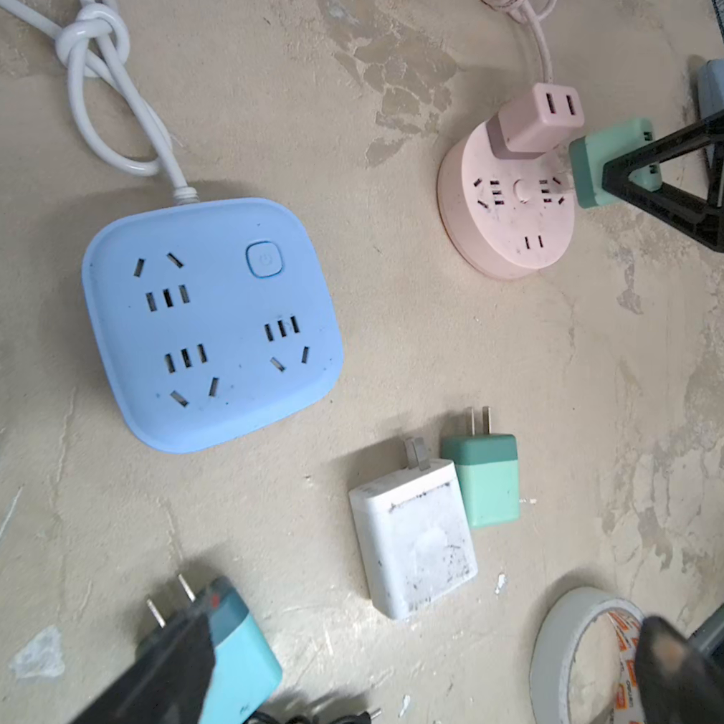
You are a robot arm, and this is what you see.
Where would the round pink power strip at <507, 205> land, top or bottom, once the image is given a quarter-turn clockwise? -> bottom
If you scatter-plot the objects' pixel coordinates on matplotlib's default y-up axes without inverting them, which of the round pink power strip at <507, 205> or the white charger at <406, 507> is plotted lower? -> the round pink power strip
